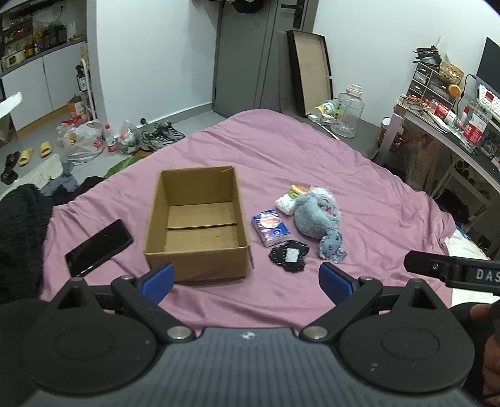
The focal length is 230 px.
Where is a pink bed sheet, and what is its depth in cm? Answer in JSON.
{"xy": [281, 150], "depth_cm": 66.4}
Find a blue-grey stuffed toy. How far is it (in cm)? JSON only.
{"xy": [316, 216], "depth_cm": 41.7}
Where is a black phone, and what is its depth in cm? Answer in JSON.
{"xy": [98, 247], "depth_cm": 39.6}
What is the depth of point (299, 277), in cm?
38.9
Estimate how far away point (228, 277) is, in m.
0.360
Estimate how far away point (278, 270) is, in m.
0.396
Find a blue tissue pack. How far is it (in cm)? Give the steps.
Pixel: (271, 228)
Edges: (258, 234), (282, 221)
Apparent size = √((282 - 258)² + (234 - 221)²) = 27 px
Physical size ≈ 5.4 cm
Depth = focal length · physical size / apparent size = 230 · 5.4 / 27 = 46.0 cm
